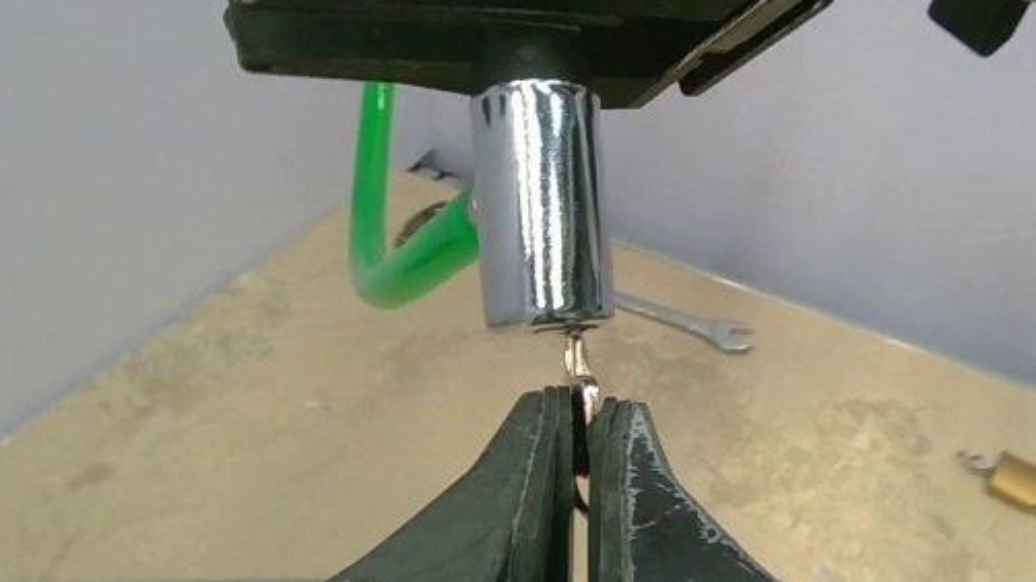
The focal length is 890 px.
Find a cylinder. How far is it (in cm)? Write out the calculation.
Pixel: (535, 112)
Edge pixels: (530, 80), (548, 329)
Span in pixels = √((548 − 530)² + (329 − 80)²) = 250 px
Real span ≈ 4.0 cm
Depth = focal length × real span ÷ span in pixels = 890 × 4.0 ÷ 250 = 14.2 cm
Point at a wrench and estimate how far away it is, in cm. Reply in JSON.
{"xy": [723, 333], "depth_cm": 71.0}
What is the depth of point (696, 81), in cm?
19.8
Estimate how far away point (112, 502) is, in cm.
53.1
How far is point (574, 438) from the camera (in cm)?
12.0
